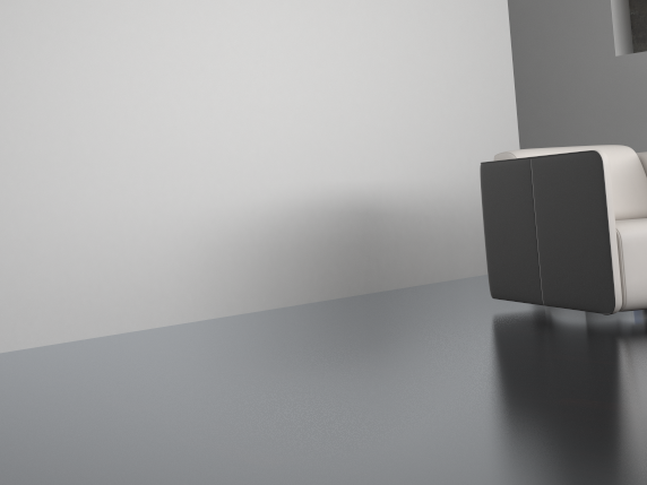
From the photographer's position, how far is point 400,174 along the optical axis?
5856 millimetres

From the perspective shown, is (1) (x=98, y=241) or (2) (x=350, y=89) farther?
(2) (x=350, y=89)

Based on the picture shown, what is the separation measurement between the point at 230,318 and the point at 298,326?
55 cm

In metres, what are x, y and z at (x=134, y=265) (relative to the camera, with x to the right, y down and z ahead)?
(-0.86, 0.10, 4.50)

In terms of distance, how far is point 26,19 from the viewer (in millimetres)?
4097

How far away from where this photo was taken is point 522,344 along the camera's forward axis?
3.56 metres

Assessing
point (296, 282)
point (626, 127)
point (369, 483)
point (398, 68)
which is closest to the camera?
point (369, 483)

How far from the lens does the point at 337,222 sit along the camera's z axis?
5463 mm

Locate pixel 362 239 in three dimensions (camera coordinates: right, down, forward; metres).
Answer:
(0.21, -0.02, 5.60)

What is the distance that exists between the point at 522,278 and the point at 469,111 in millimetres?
2250

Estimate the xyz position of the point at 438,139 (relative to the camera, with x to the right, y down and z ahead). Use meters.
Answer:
(0.70, -0.63, 6.12)

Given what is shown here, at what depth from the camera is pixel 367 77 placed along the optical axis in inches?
223

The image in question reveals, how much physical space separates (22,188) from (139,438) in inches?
78.1

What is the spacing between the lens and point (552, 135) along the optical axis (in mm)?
8156

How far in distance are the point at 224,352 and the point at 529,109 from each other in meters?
5.22

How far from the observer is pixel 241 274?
16.3 feet

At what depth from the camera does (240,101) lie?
497cm

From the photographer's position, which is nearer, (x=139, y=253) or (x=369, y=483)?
(x=369, y=483)

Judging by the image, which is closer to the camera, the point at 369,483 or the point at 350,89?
the point at 369,483

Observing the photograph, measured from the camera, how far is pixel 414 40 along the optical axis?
5.98 m

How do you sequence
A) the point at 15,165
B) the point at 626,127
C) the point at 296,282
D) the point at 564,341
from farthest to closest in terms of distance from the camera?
1. the point at 626,127
2. the point at 296,282
3. the point at 15,165
4. the point at 564,341

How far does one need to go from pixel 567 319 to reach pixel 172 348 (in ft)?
5.17

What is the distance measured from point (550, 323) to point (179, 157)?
1838mm
